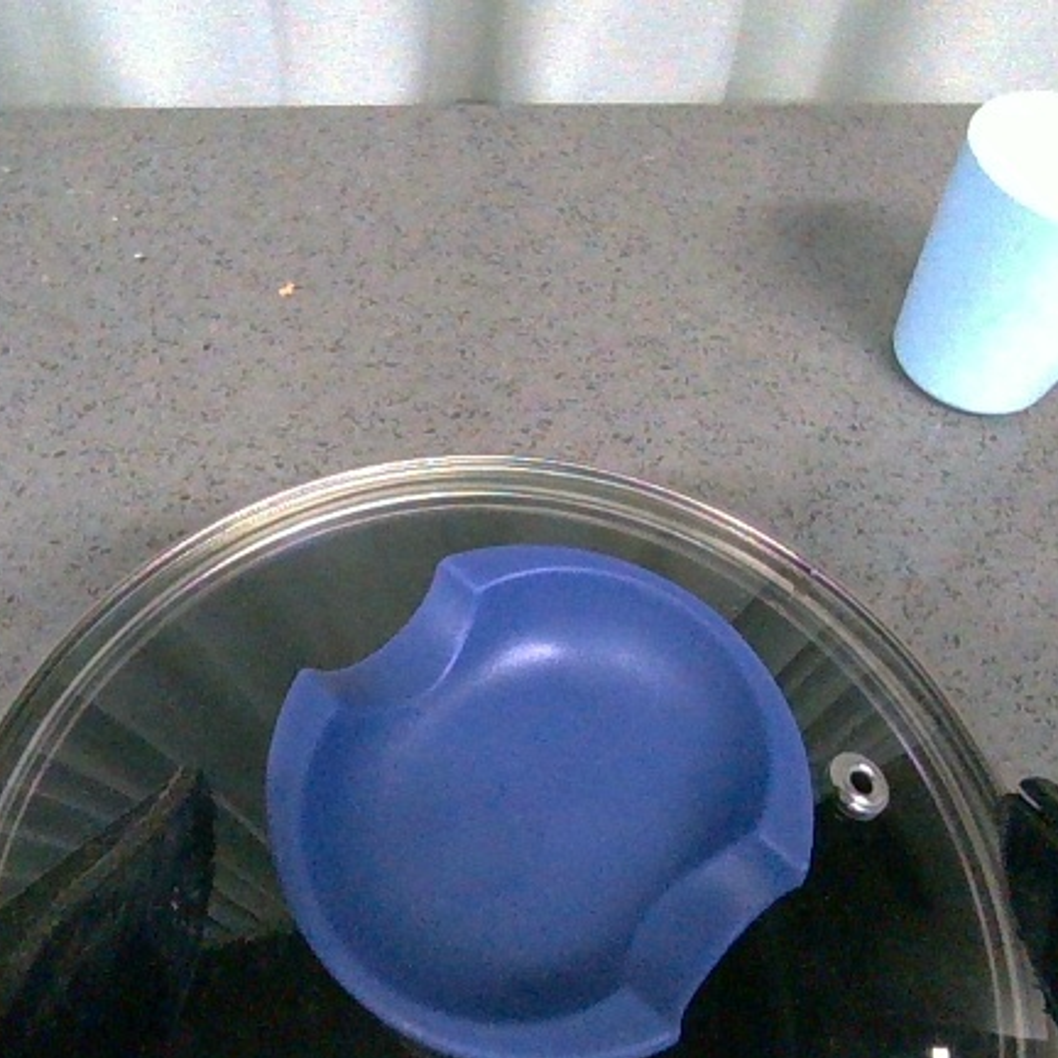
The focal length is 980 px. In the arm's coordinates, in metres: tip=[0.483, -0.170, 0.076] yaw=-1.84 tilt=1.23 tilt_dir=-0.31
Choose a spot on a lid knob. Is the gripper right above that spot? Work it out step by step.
Lid knob: at (535, 797)
Going straight down, the gripper lands at: (586, 829)
Offset right in the picture: about -0.005 m
Offset up in the picture: about 0.004 m
Picture right, in the arm's axes = (cos(yaw), sin(yaw)) = (cos(-1.84), sin(-1.84)) = (-0.266, -0.964)
Picture up, in the arm's axes = (-sin(yaw), cos(yaw)) = (0.964, -0.266)
Move = offset right * picture right + offset up * picture up = -0.005 * (-0.266, -0.964) + 0.004 * (0.964, -0.266) = (0.005, 0.004) m
Target = tip + move = (0.483, -0.170) + (0.005, 0.004) = (0.488, -0.166) m
Distance to move = sqrt(0.005^2 + 0.004^2) = 0.006 m
Lined up (within 0.02 m)? 0.006 < 0.02, so yes
